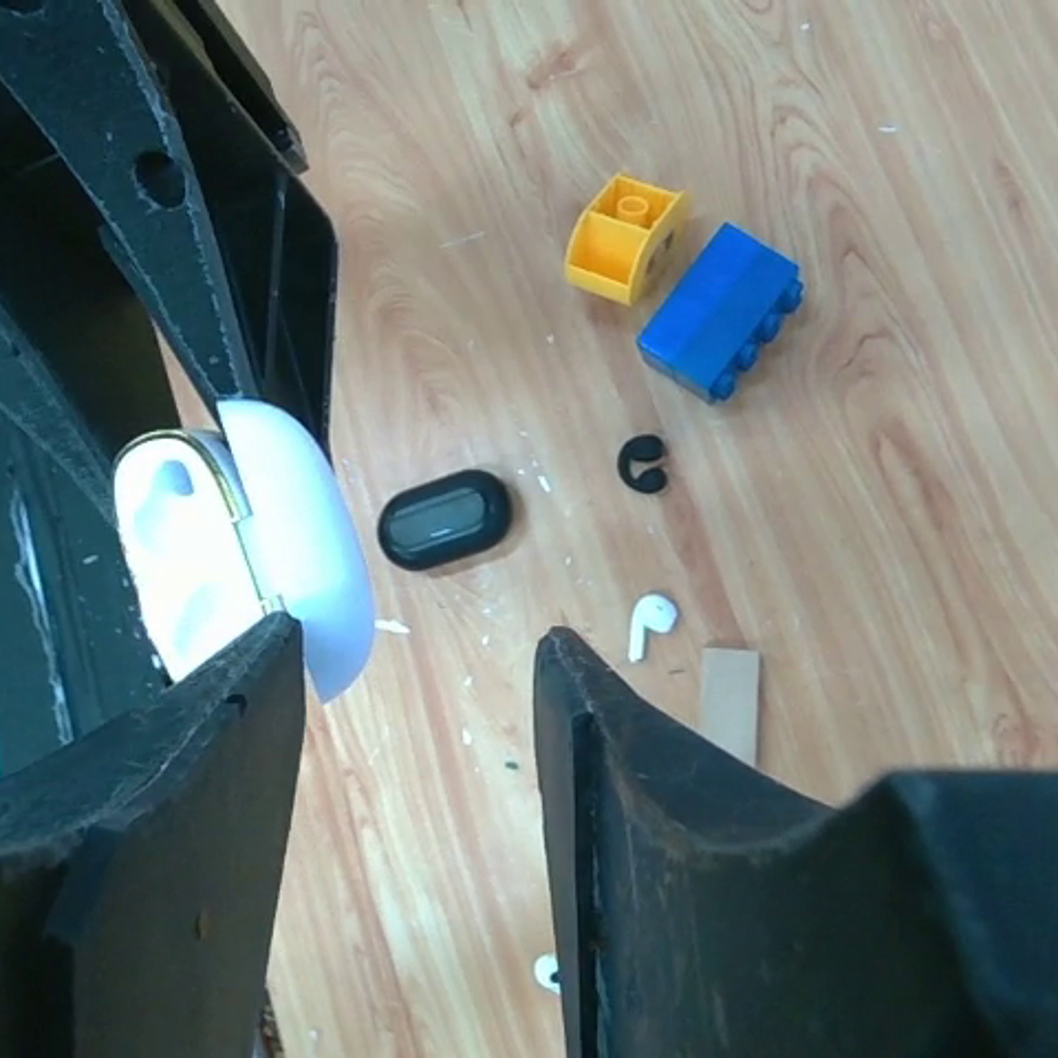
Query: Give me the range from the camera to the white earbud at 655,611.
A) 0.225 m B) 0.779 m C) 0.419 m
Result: C)
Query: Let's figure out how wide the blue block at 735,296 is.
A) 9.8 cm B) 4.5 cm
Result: B)
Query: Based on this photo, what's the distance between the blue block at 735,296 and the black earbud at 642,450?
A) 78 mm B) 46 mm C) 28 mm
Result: A)
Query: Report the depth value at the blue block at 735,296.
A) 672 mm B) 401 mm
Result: B)
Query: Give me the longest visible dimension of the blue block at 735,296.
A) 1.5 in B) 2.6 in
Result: B)
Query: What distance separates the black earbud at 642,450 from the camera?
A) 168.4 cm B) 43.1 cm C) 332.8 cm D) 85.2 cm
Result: B)
